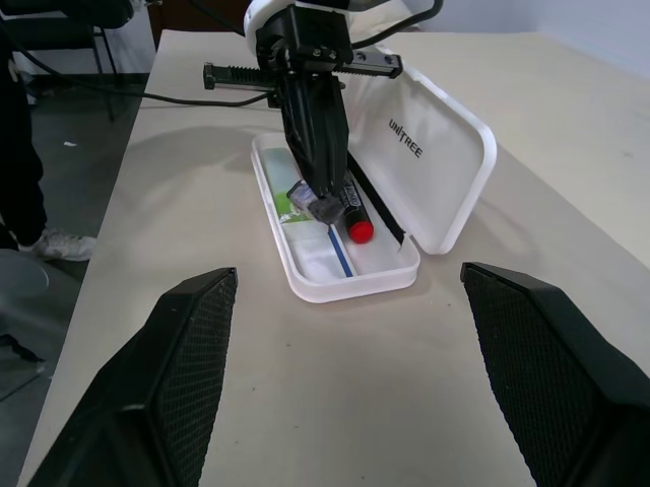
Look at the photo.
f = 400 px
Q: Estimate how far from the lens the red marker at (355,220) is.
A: approximately 27.9 cm
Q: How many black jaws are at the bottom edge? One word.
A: Two
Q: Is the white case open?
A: Yes, it's open
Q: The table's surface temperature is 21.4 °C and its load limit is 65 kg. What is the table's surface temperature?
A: 21.4 °C
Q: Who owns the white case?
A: Can't tell from the photo
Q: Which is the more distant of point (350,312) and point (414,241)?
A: point (414,241)
